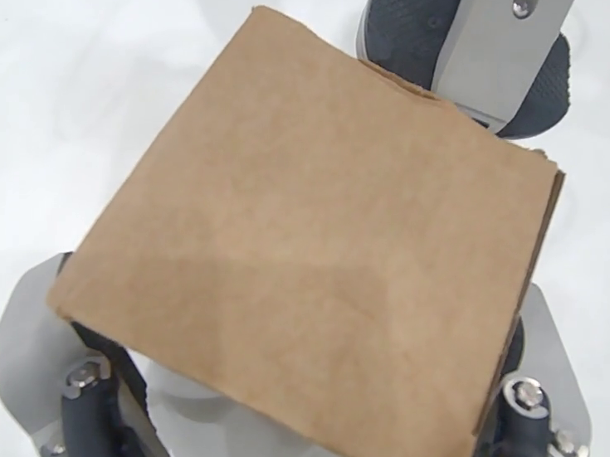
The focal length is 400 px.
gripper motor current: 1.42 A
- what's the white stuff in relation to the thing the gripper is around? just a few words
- it's underneath, as the background surface
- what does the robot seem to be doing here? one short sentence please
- it seems to be gripping or handling a piece of brown cardboard with its three fingers.
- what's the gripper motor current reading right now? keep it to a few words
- 1.42 A
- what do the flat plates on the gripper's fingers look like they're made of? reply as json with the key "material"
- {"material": "metal"}
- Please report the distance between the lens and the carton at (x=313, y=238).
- 7.6 centimeters
